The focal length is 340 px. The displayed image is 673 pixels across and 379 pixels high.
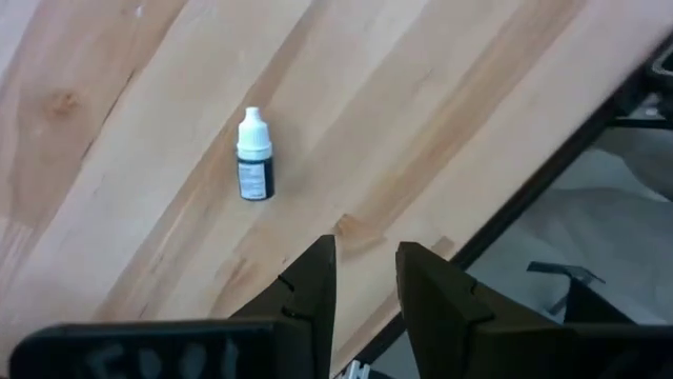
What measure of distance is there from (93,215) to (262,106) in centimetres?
10.9

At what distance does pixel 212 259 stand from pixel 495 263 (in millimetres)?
217

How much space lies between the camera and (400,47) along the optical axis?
0.181 metres

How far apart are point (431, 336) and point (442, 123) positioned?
6.08 inches

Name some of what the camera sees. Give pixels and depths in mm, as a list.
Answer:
- fallen white-capped bottle (255, 155): 172 mm

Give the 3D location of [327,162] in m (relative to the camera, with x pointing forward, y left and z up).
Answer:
(0.200, 0.007, 0.018)

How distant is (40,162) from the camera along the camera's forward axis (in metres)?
0.166

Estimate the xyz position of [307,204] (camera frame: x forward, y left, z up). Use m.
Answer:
(0.209, 0.020, -0.007)

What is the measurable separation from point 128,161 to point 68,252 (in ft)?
0.219

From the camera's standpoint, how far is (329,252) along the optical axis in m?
0.091

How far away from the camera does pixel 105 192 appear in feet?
0.586

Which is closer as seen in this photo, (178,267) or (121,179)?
(121,179)

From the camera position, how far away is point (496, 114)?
0.695 feet

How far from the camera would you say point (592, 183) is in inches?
10.02

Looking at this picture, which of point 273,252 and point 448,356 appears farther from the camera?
point 273,252

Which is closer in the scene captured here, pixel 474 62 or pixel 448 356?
pixel 448 356

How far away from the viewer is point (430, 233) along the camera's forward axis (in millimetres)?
242

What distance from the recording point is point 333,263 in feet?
0.285
